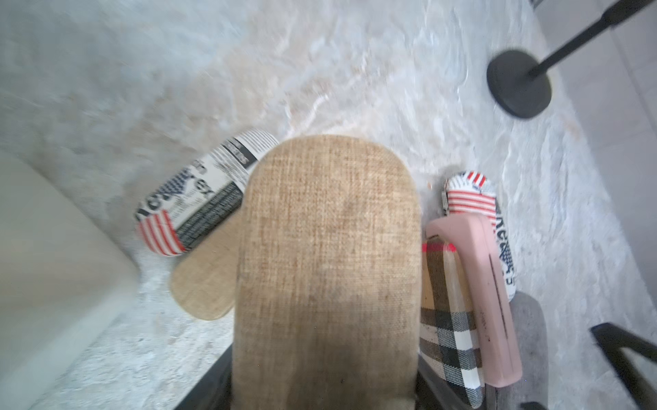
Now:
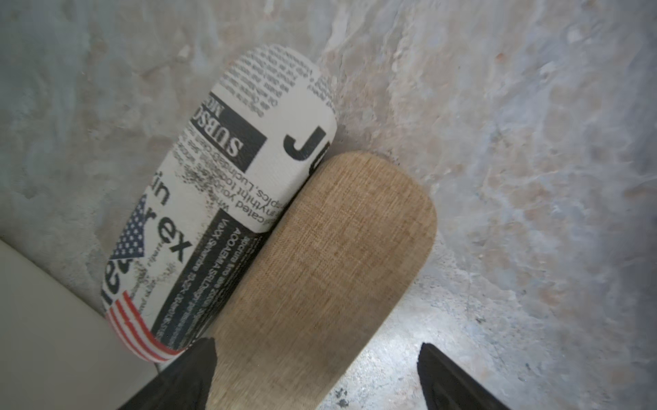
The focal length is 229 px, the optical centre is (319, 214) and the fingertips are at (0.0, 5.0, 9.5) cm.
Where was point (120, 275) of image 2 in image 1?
[163, 201]
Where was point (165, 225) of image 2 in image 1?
[200, 182]
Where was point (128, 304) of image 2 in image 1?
[164, 216]
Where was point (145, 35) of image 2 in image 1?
[197, 102]
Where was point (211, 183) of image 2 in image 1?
[230, 170]
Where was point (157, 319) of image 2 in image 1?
[183, 224]
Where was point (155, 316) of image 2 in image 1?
[182, 222]
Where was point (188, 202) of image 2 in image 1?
[216, 175]
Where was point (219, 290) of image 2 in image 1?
[219, 216]
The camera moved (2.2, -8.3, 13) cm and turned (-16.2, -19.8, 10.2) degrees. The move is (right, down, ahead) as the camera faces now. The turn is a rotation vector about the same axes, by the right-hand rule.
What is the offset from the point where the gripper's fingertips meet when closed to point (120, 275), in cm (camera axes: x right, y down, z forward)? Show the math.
Match in image 1: (163, 201)
Lens distortion: small
Without the rotation = (163, 201) rotated by (16.2, 19.8, -10.2) degrees = (251, 159)
Shift in x = 251 − 120 = 131 px
Pixels from centre = 251 − 319 = -68 px
Depth = (focal length × move right − pixels from centre × move ahead) ÷ shift = (229 × 2.2 − (-68) × 13) ÷ 131 = (503.8 − (-884)) ÷ 131 = 1387.8 ÷ 131 = 10.6 cm
Right of the camera ≈ -9.2 cm
Down from the camera ≈ 2.6 cm
From the fingertips = (right, down, depth) − fingertips = (-9.2, 2.6, 10.6) − (0.0, 5.0, 9.5) = (-9.2, -2.4, 1.1) cm
Is that point where the fingertips would close? no
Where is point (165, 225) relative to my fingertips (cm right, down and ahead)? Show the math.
Match in image 1: (200, 182)
Lens distortion: small
Without the rotation = (200, 182) rotated by (16.2, 19.8, -10.2) degrees = (275, 134)
Shift in x = 275 − 165 = 110 px
Pixels from centre = 275 − 319 = -44 px
Depth = (focal length × move right − pixels from centre × move ahead) ÷ shift = (229 × 2.2 − (-44) × 13) ÷ 110 = (503.8 − (-572)) ÷ 110 = 1075.8 ÷ 110 = 9.8 cm
Right of the camera = (x − centre x) × depth ÷ focal length = (165 − 319) × 9.8 ÷ 229 = -6.6 cm
Down from the camera = (y − centre y) × depth ÷ focal length = (225 − 214) × 9.8 ÷ 229 = 0.5 cm
From the fingertips = (right, down, depth) − fingertips = (-6.6, 0.5, 9.8) − (0.0, 5.0, 9.5) = (-6.6, -4.5, 0.3) cm
Is that point where the fingertips would close? no
